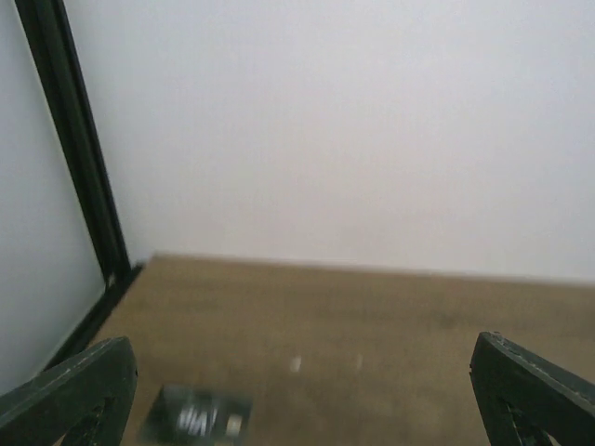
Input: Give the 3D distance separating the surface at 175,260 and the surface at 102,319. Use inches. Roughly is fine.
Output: 4 inches
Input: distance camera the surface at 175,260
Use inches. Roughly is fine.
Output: 20 inches
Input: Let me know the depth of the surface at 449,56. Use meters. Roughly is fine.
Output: 0.36 meters
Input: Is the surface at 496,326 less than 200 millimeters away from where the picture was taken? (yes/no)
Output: no
